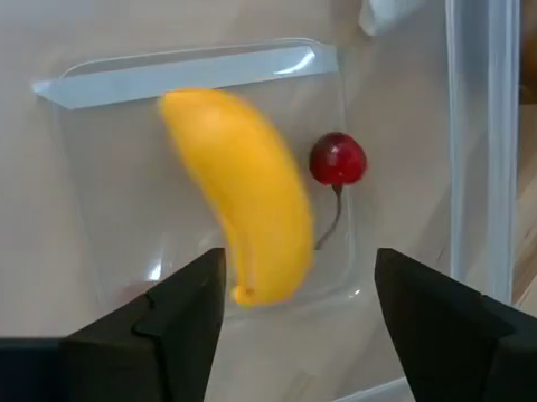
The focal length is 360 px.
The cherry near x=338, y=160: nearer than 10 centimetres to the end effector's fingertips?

Yes

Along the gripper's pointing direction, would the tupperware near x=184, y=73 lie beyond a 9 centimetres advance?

No

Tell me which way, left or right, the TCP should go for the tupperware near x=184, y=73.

Left

